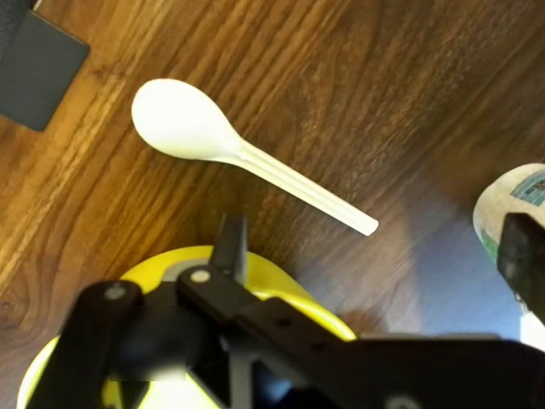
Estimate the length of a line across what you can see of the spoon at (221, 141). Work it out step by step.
True span ≈ 13.9 cm
Opposite edges: (135, 98), (363, 212)
Apparent span = √((363 − 135)² + (212 − 98)²) = 255 px
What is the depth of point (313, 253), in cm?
28.7
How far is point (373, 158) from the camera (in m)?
0.258
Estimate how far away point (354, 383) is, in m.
0.073
